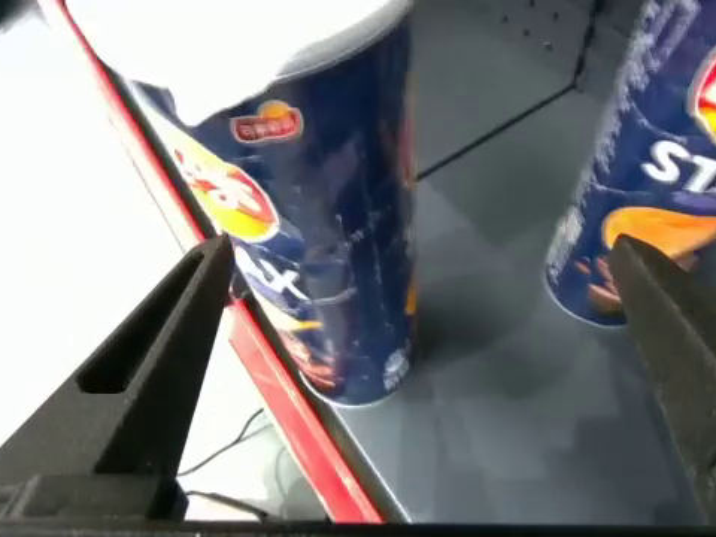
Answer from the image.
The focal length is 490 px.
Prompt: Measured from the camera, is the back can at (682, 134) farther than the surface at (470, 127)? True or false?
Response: false

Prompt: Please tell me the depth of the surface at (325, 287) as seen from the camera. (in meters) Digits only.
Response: 0.149

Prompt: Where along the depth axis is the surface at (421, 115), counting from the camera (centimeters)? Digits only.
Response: 37.6

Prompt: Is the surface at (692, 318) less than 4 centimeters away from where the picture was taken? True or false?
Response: false

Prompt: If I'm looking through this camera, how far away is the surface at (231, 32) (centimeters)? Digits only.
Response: 7.9

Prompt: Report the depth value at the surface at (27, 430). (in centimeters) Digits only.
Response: 7.3

